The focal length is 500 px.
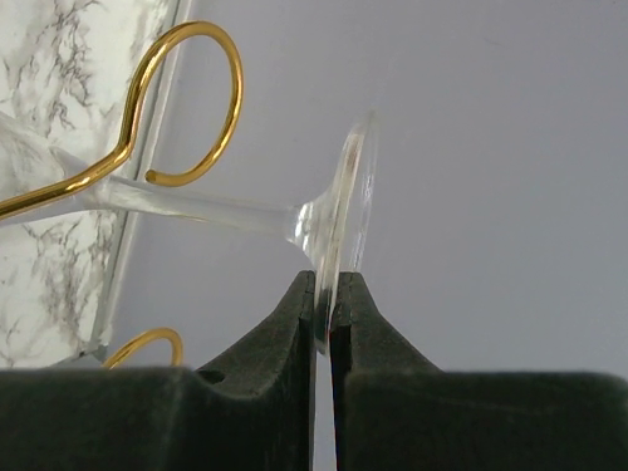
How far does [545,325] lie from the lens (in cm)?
45.0

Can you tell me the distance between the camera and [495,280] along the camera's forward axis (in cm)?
46.4

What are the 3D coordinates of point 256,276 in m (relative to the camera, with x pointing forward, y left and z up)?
(0.577, 0.065, -0.047)

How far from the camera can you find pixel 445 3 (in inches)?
17.50

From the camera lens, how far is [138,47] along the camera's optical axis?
1.671ft

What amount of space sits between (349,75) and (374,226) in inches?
6.11

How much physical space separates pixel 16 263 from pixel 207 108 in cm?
24.9

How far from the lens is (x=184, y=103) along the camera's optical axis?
0.58m

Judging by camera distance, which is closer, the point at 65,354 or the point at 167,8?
the point at 167,8

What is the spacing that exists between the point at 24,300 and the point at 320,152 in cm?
34.0

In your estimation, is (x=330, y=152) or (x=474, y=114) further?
(x=330, y=152)

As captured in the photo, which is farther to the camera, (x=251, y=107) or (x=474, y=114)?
(x=251, y=107)

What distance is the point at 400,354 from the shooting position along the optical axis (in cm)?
8.4

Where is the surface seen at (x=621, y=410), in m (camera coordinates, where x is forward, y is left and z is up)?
(0.032, -0.021, -0.012)

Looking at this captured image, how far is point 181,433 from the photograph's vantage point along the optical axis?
0.109ft

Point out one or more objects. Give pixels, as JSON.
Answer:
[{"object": "wine glass", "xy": [349, 202]}]

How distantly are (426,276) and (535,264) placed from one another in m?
0.10

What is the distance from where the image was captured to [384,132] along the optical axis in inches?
19.16
